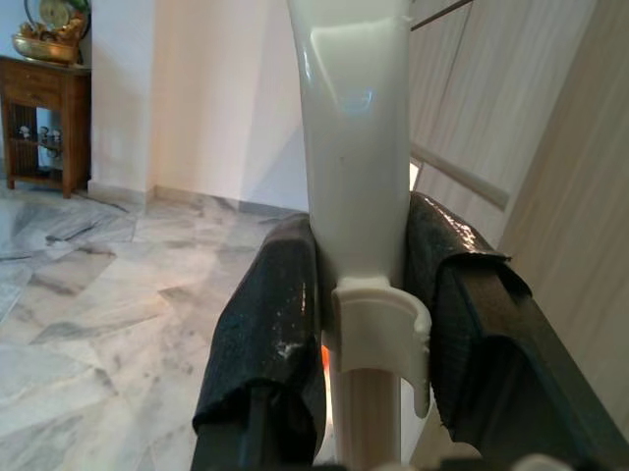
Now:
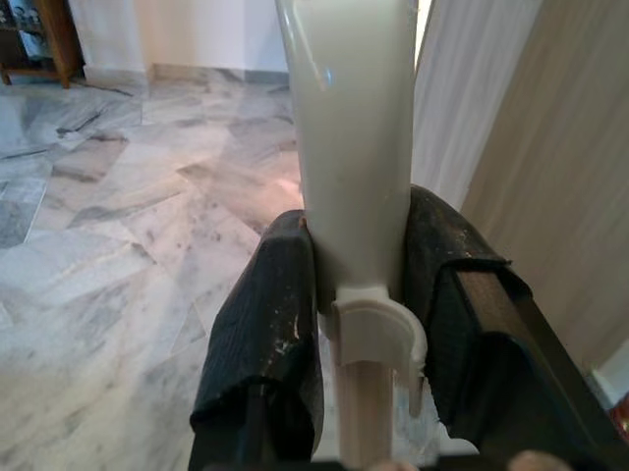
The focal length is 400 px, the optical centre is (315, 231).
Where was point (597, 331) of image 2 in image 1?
out of view
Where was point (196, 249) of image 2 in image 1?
[163, 381]
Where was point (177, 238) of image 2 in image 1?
[145, 367]
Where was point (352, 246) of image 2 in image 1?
moved
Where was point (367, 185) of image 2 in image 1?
moved
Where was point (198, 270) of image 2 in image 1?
[161, 406]
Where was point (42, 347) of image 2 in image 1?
out of view
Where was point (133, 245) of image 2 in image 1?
[96, 371]
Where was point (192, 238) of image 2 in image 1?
[161, 368]
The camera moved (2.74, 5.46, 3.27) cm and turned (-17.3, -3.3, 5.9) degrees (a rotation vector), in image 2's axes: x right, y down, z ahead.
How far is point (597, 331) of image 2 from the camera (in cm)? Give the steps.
Same point in image 1: out of view, so can't triangulate
Estimated depth ≈ 83.9 cm
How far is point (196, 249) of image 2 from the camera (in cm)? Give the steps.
Same point in image 1: (163, 381)
Lens distortion: small
Corrected for the turn = (163, 381) rotated by (17.3, 3.3, -5.9) degrees = (207, 265)
Parallax in y = 265 - 249 = 16 px
Pixels from centre = 265 - 231 = 34 px
Depth = (focal length * move down - pixels from centre * move ahead) / parallax = (400 * 5.46 - 34 * 3.27) / 16 = (2184 - 111.18) / 16 = 2072.82 / 16 = 129.6 cm
